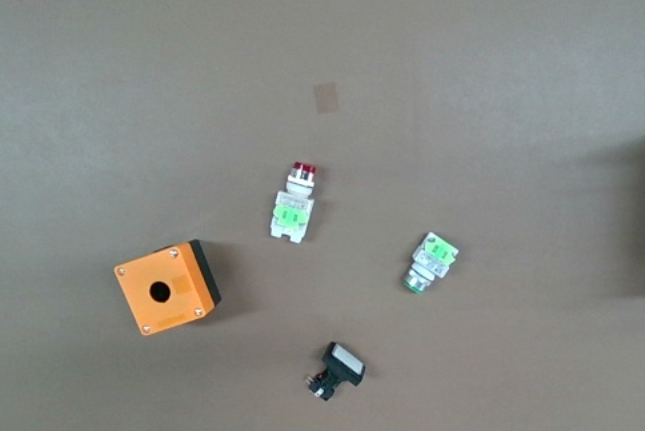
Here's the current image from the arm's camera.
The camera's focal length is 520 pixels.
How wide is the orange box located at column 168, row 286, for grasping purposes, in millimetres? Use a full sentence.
To grasp the orange box located at column 168, row 286, the gripper must open about 86 millimetres.
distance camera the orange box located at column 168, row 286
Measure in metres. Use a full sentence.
Measured from the camera, the orange box located at column 168, row 286 is 0.524 metres away.
